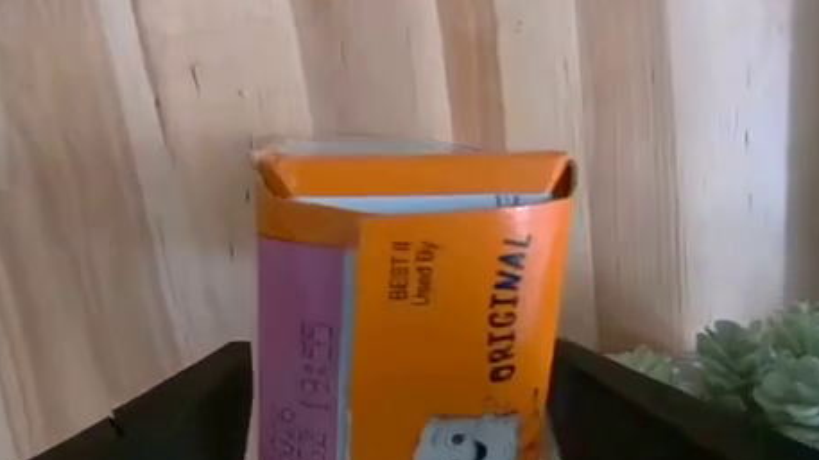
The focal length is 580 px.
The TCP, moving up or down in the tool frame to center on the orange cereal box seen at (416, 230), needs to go 3.7 centimeters up.
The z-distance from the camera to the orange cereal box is 6.3 centimeters.
